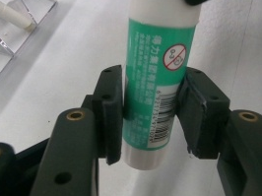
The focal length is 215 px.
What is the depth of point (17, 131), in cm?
17.0
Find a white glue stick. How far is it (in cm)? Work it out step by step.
Position in the image: (155, 85)
Endpoints: (126, 74), (181, 81)
Span in the image = √((181 - 126)² + (81 - 74)²) = 55 px
Physical span ≈ 2.3 cm
Depth = focal length × physical span / span in the image = 215 × 2.3 / 55 = 9.0 cm
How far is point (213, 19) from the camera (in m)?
0.206
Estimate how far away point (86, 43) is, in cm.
20.7
